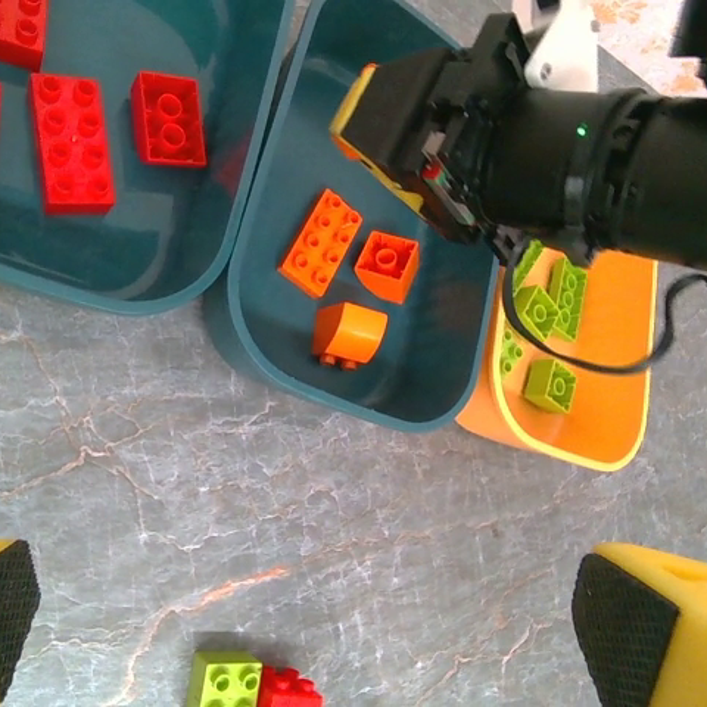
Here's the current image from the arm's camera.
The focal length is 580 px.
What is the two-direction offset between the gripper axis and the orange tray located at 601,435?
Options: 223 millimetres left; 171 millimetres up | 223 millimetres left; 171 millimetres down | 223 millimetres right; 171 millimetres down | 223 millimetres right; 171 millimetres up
223 millimetres right; 171 millimetres down
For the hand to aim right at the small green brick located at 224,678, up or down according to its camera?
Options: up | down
down
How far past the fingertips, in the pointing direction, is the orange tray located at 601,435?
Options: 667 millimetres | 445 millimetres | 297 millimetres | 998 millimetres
297 millimetres
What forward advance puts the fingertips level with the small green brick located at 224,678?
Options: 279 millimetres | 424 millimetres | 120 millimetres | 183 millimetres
120 millimetres
